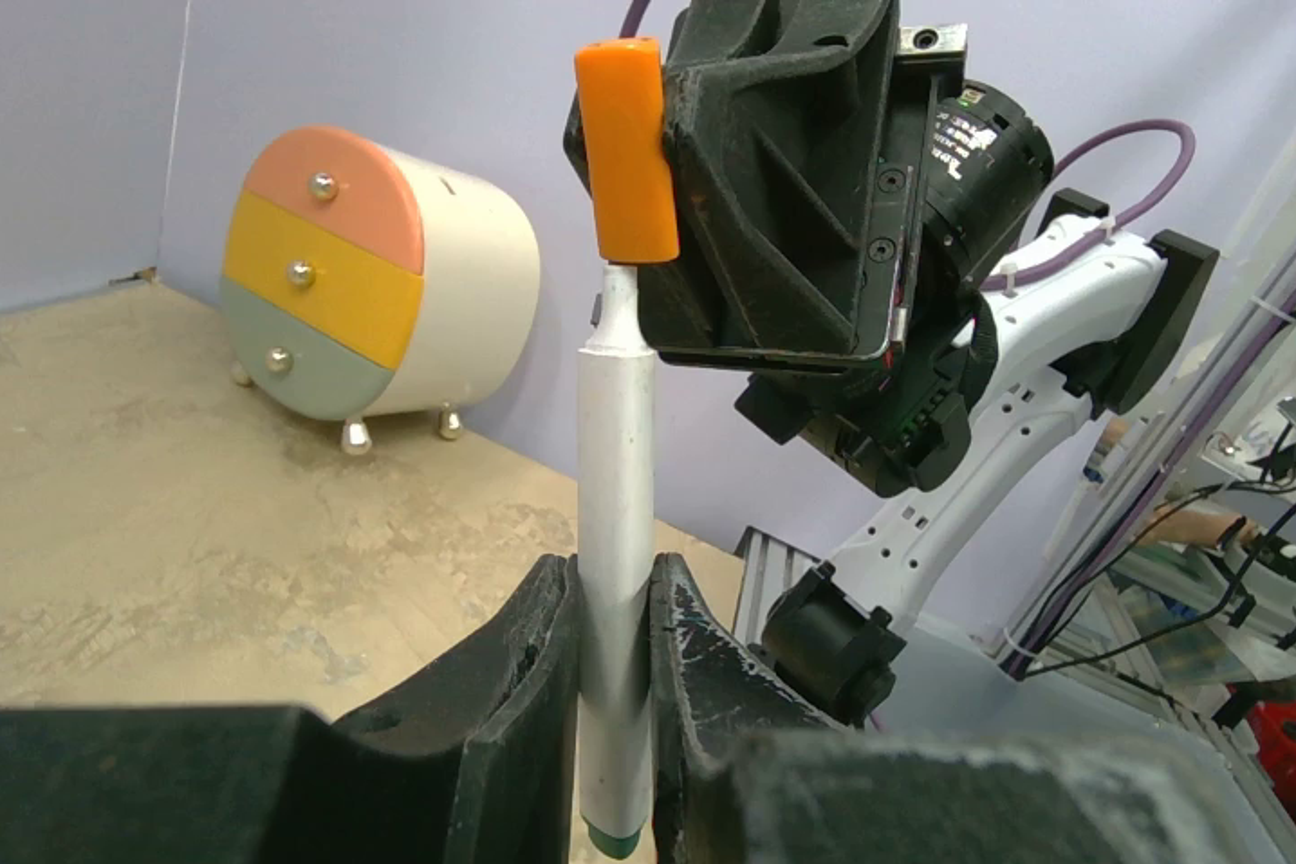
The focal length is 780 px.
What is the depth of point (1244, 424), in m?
0.71
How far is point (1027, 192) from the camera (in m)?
0.27
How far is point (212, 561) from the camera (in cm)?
53.2
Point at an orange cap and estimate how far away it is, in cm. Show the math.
Pixel: (618, 76)
Edge pixels: (589, 156), (660, 148)
Span in the image = sqrt((660 - 589)**2 + (156 - 148)**2) = 71 px
Real span ~ 1.0 cm
Depth = focal length * real span / span in the image = 780 * 1.0 / 71 = 11.0 cm
